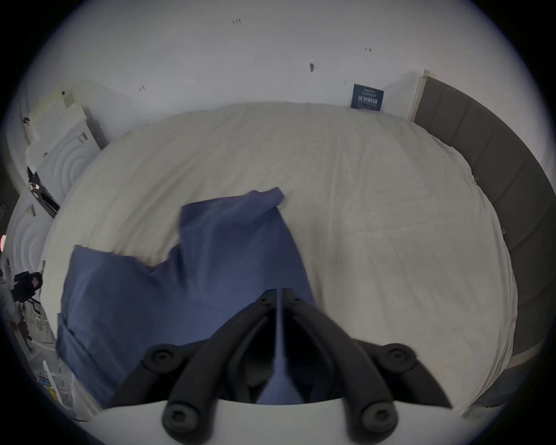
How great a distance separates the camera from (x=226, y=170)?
1.047 feet

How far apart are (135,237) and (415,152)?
0.74 metres

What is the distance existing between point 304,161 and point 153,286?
35.4cm

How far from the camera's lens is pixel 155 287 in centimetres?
18.5

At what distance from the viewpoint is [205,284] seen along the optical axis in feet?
0.61

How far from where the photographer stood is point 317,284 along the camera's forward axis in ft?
0.63

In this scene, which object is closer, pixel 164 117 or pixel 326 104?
pixel 326 104

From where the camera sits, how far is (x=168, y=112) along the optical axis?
2.285 ft

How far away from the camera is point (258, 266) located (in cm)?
20.2

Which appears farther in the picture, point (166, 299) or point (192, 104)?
point (192, 104)

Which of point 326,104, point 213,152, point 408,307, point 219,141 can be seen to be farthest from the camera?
point 326,104

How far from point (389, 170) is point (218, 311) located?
421 mm

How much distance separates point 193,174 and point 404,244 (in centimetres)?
42.6

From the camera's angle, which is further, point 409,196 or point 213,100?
point 213,100

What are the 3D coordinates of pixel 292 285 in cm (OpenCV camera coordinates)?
(1.8, 7.6, 19.0)

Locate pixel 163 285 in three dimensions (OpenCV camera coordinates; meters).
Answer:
(-0.164, 0.090, 0.188)

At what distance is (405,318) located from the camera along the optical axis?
153 millimetres

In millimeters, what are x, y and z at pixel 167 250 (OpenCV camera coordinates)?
(-176, 44, 222)

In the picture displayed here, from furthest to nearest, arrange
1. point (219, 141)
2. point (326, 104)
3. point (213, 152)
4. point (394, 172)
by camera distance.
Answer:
point (326, 104) → point (219, 141) → point (213, 152) → point (394, 172)

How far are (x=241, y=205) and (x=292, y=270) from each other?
122 millimetres

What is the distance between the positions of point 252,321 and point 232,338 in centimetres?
1.6

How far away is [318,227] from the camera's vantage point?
0.24 meters

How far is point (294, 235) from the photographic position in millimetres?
231
